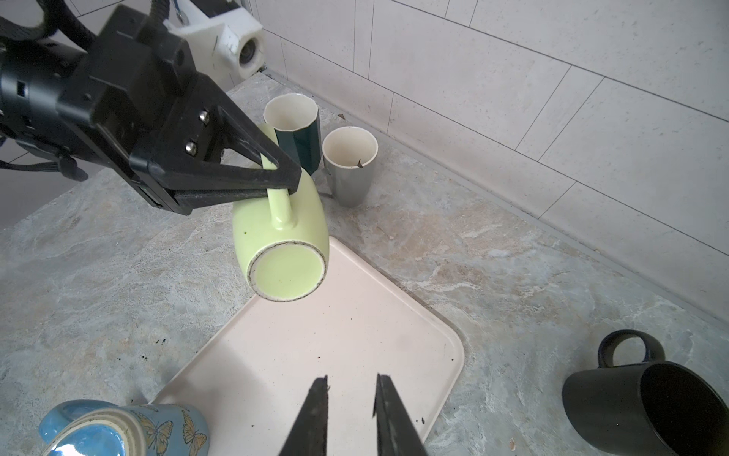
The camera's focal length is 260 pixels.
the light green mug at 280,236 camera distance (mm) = 151
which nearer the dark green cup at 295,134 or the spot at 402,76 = dark green cup at 295,134
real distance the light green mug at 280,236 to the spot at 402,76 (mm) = 435
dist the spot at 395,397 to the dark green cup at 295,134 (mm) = 370
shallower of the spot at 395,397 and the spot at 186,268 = spot at 395,397
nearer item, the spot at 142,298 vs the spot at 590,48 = spot at 590,48
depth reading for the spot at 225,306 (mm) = 367
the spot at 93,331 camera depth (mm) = 350
